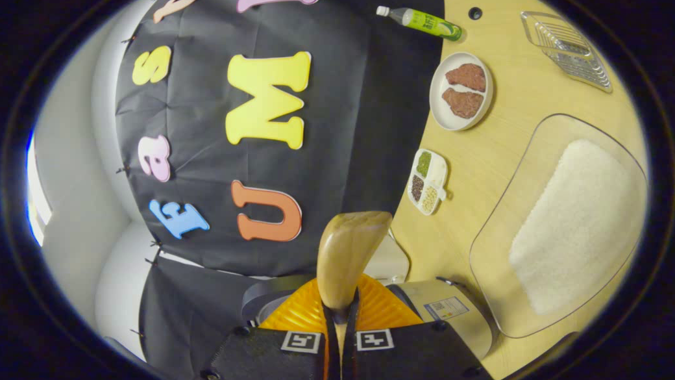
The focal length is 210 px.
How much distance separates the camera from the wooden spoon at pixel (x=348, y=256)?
Approx. 8.5 cm
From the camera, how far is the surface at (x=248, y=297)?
Approx. 21.4 cm
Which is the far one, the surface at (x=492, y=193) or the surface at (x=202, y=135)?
The surface at (x=202, y=135)
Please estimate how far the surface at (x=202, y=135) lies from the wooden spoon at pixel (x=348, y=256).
Approx. 73.7 cm
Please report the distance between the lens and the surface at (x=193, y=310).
Approx. 64.8 cm
